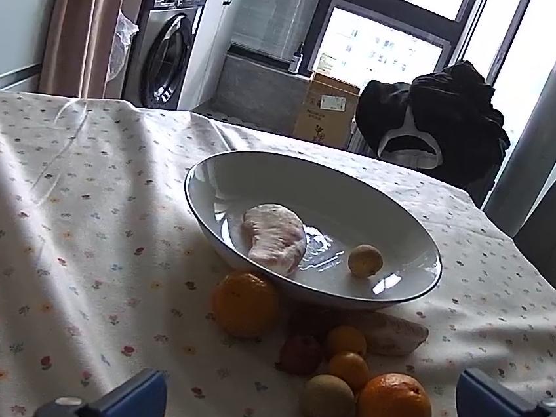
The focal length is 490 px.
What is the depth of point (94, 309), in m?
0.265
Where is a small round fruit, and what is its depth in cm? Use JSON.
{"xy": [325, 399], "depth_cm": 24.8}
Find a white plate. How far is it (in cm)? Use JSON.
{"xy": [343, 213], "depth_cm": 44.3}
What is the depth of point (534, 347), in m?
0.394
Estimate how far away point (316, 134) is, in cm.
259.9
